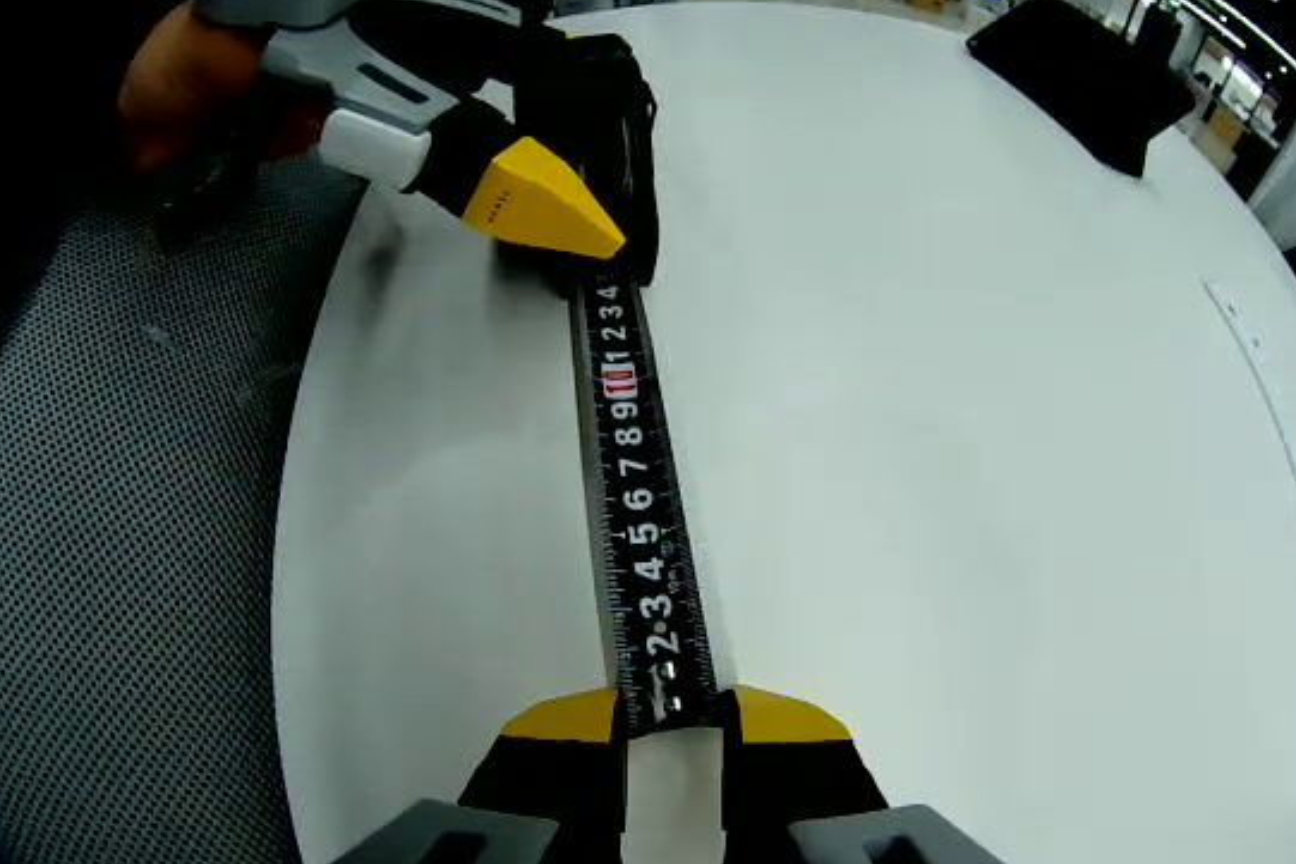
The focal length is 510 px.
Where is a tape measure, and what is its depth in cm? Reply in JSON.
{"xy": [648, 573], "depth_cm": 12.1}
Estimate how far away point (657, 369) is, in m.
0.158
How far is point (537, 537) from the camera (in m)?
0.142
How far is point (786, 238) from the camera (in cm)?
19.1
